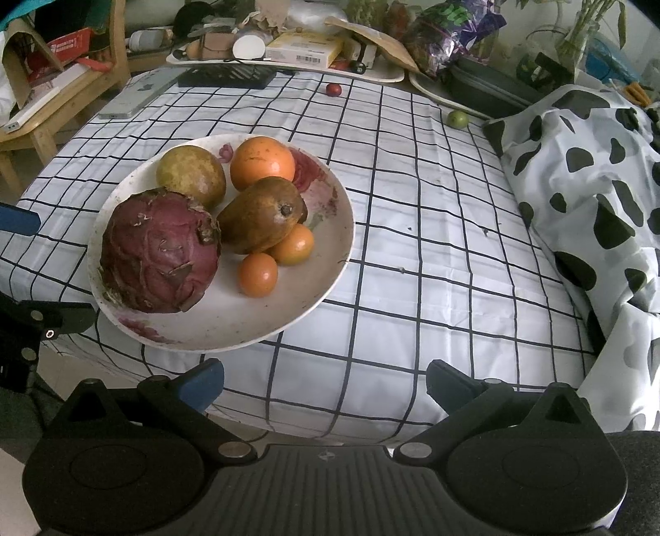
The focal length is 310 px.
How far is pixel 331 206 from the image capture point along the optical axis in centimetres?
23.4

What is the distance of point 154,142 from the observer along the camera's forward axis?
28.7 centimetres

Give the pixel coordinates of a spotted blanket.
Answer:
(598, 186)

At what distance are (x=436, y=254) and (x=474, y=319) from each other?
6.4 cm

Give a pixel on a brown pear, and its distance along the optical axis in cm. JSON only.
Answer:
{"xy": [264, 215], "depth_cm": 17.4}

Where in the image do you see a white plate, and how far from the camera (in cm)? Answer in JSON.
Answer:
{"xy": [330, 231], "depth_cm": 22.6}

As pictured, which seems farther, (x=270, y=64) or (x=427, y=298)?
(x=270, y=64)

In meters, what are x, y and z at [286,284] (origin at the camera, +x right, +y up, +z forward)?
(-0.027, 0.002, 0.208)

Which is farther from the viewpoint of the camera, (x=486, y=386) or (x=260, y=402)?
(x=260, y=402)

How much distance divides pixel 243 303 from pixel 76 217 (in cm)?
21.0

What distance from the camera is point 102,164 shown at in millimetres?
263

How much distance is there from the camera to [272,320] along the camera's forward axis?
0.599ft

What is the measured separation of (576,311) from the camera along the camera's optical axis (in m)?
0.245

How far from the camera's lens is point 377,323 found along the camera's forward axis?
213mm

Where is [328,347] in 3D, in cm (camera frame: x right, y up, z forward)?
(0.1, -4.0, 20.0)

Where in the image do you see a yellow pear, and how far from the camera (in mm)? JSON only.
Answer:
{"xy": [190, 175], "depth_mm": 197}

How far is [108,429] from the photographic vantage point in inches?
1.98

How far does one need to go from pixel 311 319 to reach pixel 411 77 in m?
0.451

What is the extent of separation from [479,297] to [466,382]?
154 mm

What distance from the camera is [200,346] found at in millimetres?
161

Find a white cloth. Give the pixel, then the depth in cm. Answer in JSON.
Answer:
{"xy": [412, 248], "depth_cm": 25.1}

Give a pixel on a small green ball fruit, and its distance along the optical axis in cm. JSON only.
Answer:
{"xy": [458, 118], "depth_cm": 35.6}

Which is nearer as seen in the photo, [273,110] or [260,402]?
[260,402]
